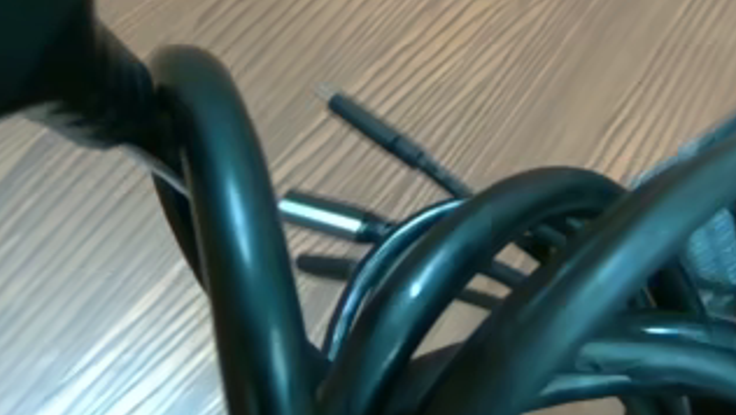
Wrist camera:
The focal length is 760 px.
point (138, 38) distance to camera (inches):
20.2
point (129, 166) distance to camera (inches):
18.3
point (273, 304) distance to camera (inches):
2.9
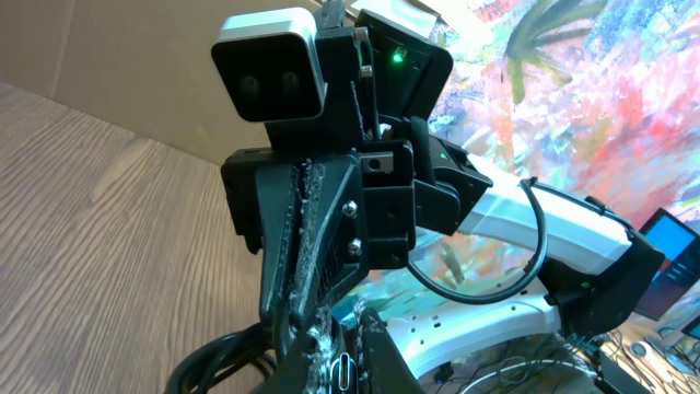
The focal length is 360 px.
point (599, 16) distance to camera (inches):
33.1
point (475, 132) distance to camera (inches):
37.9
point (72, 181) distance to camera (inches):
22.6
